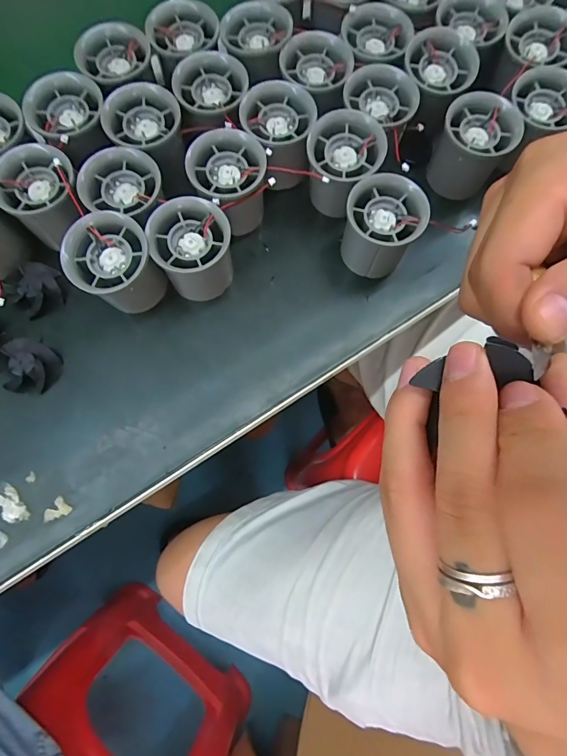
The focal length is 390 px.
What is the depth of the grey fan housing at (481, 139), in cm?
31.4
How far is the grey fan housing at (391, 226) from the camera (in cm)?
29.6
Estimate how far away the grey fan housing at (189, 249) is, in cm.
28.9
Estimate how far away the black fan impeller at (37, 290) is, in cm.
30.0
